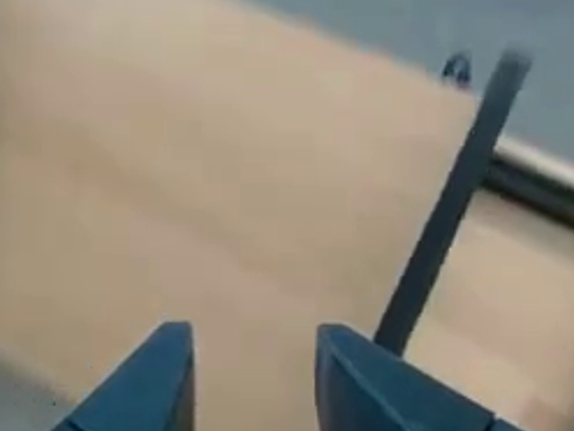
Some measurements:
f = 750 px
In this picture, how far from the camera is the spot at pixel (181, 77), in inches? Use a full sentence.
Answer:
The distance between the lens and the spot at pixel (181, 77) is 13.1 in.
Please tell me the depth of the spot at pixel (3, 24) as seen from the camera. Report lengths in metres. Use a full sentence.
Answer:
In camera coordinates, the spot at pixel (3, 24) has a depth of 0.339 m.
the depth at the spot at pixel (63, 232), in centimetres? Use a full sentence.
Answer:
From the viewpoint of this photo, the spot at pixel (63, 232) is 29.5 cm away.
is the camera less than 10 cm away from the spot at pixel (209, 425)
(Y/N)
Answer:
N
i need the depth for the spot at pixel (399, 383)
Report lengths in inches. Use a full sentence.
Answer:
Seen from the camera, the spot at pixel (399, 383) lies at a depth of 3.4 in.
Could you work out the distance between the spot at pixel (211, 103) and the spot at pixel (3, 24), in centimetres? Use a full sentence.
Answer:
The distance of the spot at pixel (211, 103) from the spot at pixel (3, 24) is about 10.8 cm.
